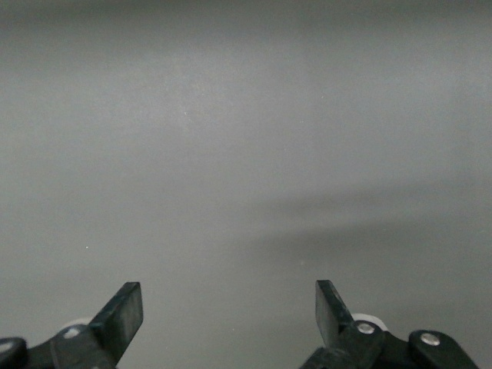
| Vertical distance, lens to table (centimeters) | 50.7 |
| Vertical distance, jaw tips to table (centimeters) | 35.5 |
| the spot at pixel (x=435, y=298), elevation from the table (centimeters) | 0.0 |
